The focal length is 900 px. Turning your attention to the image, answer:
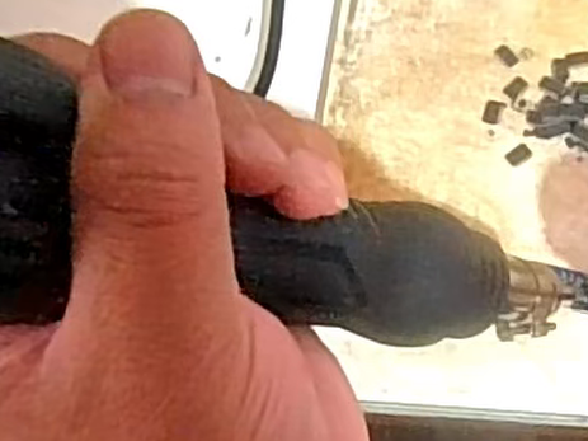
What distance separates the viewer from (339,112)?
387mm

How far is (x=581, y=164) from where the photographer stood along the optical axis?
1.164 ft

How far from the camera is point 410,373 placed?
0.346 metres

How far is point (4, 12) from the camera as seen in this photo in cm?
44.5

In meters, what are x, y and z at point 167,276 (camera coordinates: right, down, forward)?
(-0.019, 0.009, 0.154)

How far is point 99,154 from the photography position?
0.497ft

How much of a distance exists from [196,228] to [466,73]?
0.251 metres

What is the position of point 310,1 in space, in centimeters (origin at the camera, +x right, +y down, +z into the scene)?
(0.8, -10.0, 41.5)

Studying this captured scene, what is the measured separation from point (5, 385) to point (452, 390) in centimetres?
19.8

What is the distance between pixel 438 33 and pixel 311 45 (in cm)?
5.8

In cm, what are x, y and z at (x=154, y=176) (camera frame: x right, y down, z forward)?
(-2.1, -0.7, 15.1)

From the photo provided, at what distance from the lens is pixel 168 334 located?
0.514 ft

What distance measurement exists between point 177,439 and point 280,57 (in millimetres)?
267

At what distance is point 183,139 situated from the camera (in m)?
0.154

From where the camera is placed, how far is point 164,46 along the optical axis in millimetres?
159

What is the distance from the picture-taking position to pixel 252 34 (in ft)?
1.383
